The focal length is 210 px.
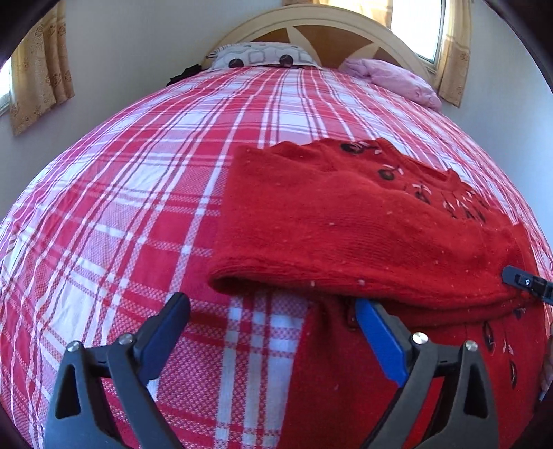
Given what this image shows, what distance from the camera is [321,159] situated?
0.206 meters

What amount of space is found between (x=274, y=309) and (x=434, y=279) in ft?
0.343

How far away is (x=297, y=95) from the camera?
0.434 metres

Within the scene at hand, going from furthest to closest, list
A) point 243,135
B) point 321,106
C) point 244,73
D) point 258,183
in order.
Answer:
point 244,73, point 321,106, point 243,135, point 258,183

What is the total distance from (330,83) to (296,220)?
0.760 metres

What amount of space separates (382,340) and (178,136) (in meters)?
0.317

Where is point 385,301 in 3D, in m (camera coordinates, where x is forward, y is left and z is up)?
(0.106, -0.067, -0.038)

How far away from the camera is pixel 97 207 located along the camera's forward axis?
0.163 meters

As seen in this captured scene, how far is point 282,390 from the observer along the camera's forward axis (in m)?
0.087

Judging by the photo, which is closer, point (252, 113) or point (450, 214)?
point (450, 214)

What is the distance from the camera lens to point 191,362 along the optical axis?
9.3 centimetres

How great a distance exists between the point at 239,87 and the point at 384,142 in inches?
17.46

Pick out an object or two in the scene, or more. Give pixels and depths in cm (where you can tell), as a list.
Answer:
- wooden headboard (328, 31)
- patterned pillow (262, 57): 81.6 cm
- pink pillow (397, 79): 75.4 cm

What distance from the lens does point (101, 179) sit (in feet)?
0.633

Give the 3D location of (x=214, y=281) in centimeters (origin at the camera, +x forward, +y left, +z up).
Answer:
(11.1, 3.0, -2.5)

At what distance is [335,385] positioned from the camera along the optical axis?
84 mm

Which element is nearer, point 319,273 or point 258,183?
point 319,273

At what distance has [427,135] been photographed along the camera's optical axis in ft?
1.243
